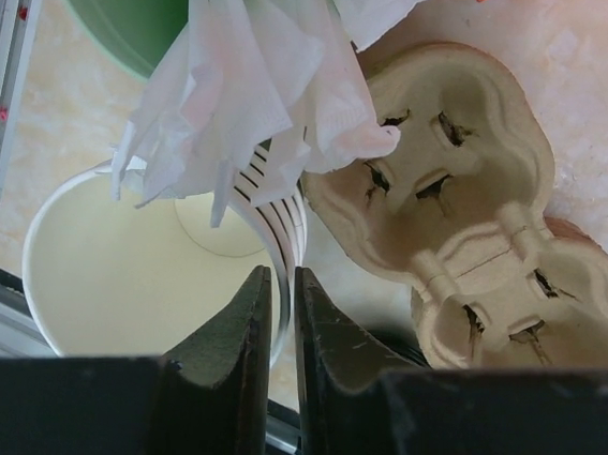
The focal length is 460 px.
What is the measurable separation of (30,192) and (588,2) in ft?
1.257

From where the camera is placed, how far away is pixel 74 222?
167 mm

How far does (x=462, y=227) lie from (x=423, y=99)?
66mm

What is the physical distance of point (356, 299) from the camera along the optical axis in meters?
0.337

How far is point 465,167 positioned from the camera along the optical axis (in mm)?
257

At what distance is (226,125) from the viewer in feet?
0.268

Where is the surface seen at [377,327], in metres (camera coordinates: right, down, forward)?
(0.053, 0.072, 0.342)

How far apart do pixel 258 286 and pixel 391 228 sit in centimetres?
14.8

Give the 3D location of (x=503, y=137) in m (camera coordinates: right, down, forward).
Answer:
(0.091, -0.041, 0.214)

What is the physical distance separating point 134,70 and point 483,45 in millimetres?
208

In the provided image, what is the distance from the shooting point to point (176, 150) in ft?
0.255

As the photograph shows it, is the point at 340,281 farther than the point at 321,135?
Yes

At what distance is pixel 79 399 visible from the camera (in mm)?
31

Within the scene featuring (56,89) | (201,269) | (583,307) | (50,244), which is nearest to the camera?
(50,244)

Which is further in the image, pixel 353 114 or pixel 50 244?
pixel 50 244

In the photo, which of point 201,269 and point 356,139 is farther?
point 201,269

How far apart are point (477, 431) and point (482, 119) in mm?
208

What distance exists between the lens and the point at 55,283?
0.553 feet

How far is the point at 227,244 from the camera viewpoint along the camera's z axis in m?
0.241

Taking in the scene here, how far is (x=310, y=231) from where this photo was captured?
1.063ft

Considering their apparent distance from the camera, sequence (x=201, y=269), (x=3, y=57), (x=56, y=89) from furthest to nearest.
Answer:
1. (x=3, y=57)
2. (x=56, y=89)
3. (x=201, y=269)

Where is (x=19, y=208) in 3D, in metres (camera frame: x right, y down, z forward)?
(-0.219, -0.015, 0.345)

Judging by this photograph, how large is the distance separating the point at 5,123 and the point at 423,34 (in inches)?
13.11
